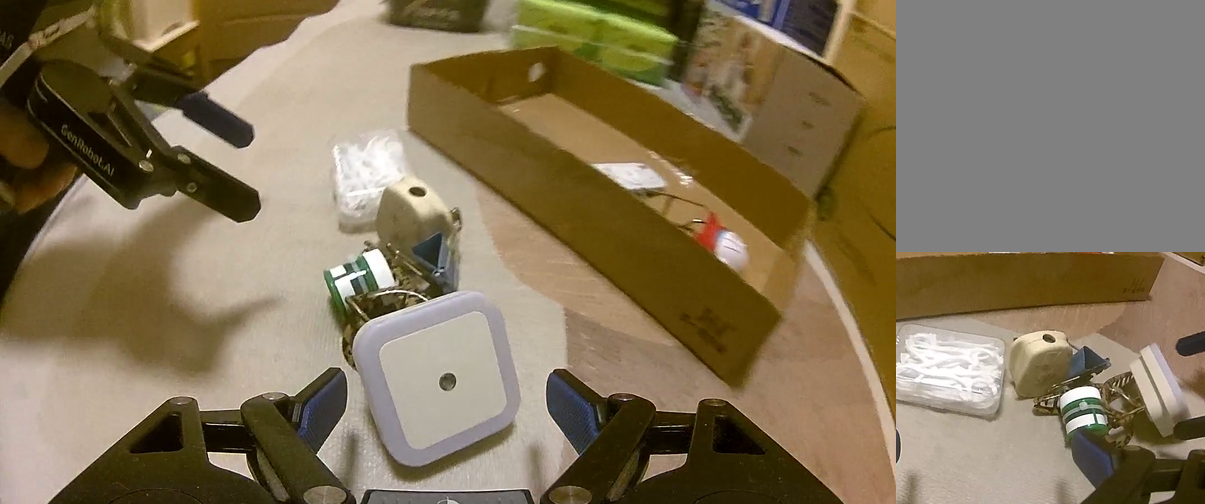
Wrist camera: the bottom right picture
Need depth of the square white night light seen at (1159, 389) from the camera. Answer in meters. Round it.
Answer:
0.22
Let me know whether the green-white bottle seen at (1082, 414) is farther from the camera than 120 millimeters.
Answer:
yes
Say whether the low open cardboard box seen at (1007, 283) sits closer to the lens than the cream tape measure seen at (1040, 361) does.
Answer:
no
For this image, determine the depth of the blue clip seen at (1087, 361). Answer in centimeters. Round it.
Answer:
24
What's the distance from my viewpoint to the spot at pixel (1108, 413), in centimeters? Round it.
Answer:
23
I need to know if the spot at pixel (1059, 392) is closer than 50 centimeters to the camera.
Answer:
yes
